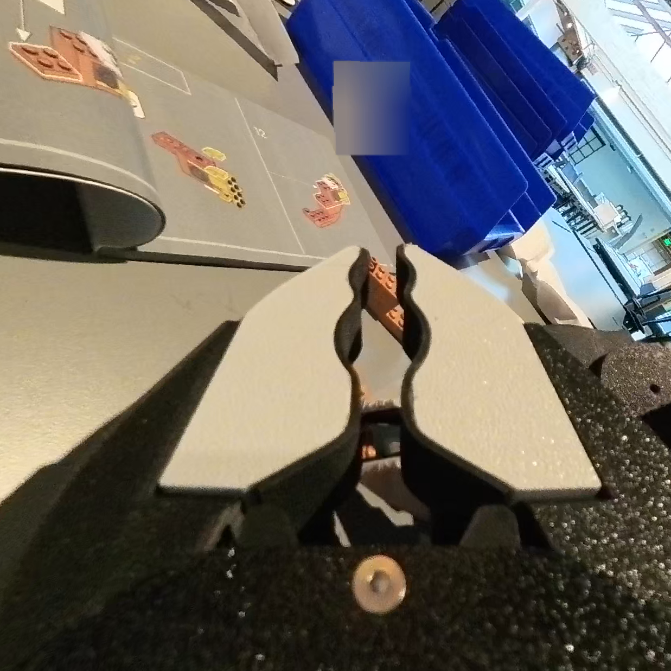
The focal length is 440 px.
Could you figure out which of pixel (622, 266) and pixel (485, 266) is farther away?
Pixel (622, 266)
Could you figure out which of pixel (246, 414) and pixel (311, 308) is farther away?
Pixel (311, 308)
Could you figure out which of pixel (116, 382) and pixel (153, 91) is farther away?
Pixel (153, 91)
Is the camera more than 6.1 cm away from pixel (221, 374)? Return a boolean.
True
For the log: distance between pixel (622, 266) and pixel (246, 414)?
Approximately 561.5 cm
If you measured straight from pixel (311, 308) to pixel (485, 266) with a ruler, what would you get?
Approximately 44.1 cm
Measure the straight-line distance from pixel (153, 91) to pixel (116, 382).
Approximately 14.9 cm
